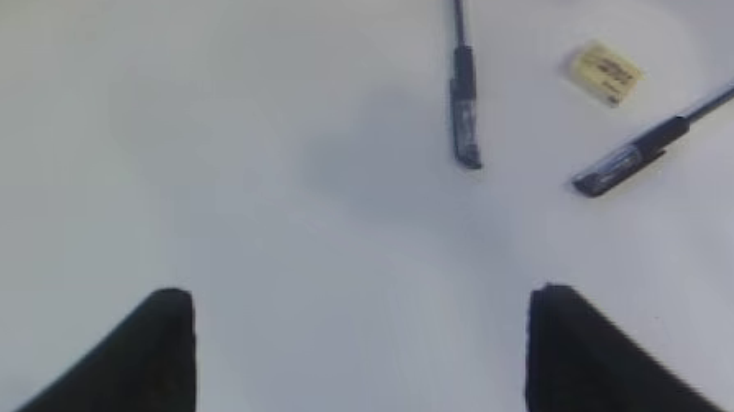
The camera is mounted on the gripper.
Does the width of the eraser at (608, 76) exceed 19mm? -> yes
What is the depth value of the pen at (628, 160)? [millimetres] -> 402
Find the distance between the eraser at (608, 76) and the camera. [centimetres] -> 42
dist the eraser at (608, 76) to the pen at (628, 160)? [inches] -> 2
